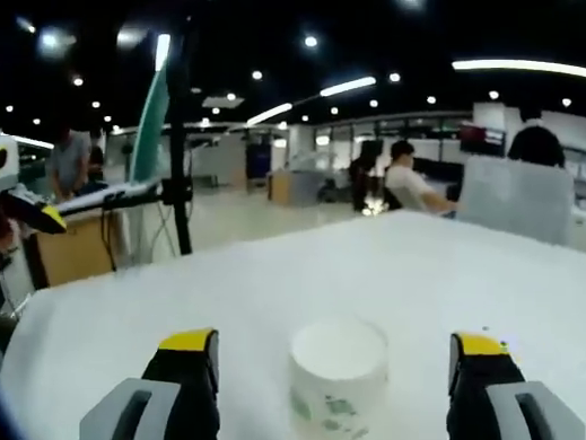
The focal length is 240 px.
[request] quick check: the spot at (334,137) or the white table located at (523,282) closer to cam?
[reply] the white table located at (523,282)
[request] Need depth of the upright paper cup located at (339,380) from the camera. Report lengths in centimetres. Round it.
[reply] 9cm
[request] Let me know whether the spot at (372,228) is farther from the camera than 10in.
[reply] yes
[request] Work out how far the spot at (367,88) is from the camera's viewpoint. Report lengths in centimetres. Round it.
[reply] 454cm
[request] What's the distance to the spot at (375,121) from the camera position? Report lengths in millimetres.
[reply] 5115mm
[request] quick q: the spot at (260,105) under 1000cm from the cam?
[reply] yes
